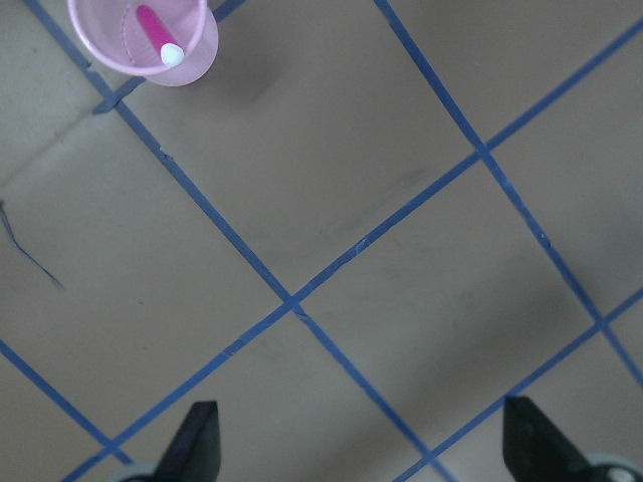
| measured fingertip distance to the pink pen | 25.9 cm |
